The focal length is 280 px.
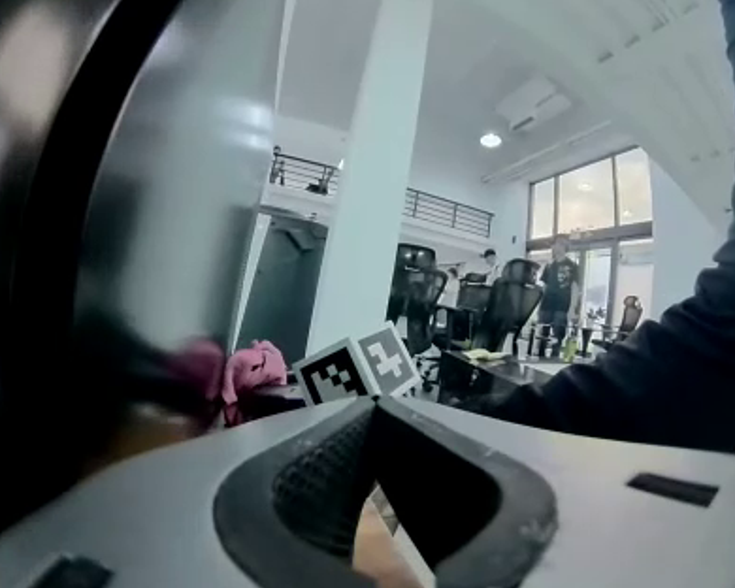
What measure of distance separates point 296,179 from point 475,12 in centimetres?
571.6

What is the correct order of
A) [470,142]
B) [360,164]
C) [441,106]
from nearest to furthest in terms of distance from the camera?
[360,164]
[441,106]
[470,142]

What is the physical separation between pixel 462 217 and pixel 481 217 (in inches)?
19.82

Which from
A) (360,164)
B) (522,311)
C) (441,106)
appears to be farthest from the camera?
(441,106)

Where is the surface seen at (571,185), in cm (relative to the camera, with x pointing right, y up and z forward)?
(448.5, 226.4, 513.6)

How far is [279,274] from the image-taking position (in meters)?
1.232

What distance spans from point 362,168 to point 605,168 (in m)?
6.317

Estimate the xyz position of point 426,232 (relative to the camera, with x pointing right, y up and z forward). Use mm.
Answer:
(1471, 1503, 6829)

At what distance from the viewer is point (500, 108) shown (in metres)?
4.533

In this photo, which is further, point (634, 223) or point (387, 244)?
point (634, 223)

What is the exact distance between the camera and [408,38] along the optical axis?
84.6cm

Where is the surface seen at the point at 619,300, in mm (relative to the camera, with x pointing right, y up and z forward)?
(4475, -239, 4134)

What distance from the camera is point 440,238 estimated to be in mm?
6890

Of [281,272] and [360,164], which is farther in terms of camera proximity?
[281,272]

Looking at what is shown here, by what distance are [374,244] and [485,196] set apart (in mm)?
7047

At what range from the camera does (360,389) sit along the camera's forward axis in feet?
0.691

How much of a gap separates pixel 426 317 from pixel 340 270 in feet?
4.236

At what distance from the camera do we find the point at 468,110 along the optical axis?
480.9 centimetres

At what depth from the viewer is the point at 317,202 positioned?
631.3cm

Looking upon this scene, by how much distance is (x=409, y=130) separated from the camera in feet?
2.868

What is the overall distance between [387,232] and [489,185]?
7.134m

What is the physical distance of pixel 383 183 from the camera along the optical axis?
2.835ft

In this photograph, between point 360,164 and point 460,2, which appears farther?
point 460,2
